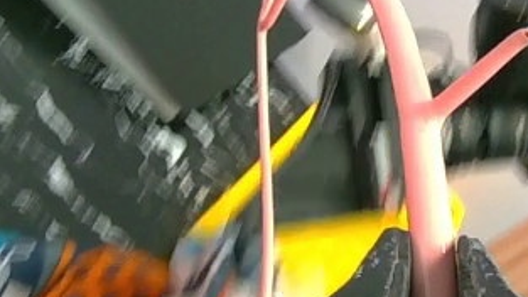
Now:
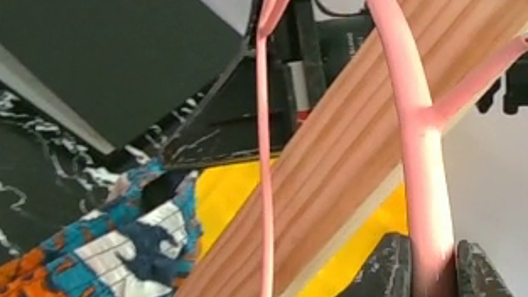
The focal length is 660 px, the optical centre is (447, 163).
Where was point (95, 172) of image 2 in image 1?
[154, 140]
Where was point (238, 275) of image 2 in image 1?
hidden
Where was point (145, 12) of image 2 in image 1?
out of view
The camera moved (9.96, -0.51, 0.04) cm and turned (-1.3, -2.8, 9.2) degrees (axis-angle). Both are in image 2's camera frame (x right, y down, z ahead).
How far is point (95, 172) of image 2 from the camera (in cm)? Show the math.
In image 1: (154, 140)
Lens distortion: small
With the camera's turn undone = (154, 140) rotated by (1.3, 2.8, -9.2) degrees = (191, 169)
Shift in x = 191 − 95 = 96 px
Pixels from centre = 191 − 447 = -256 px
Depth = (focal length × move right − pixels from centre × move ahead) / shift = (660 × 9.96 − (-256) × 0.04) / 96 = (6573.6 − (-10.24)) / 96 = 6583.84 / 96 = 68.6 cm
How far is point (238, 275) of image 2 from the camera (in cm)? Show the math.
In image 1: hidden, so can't triangulate
Estimated depth ≈ 31.5 cm
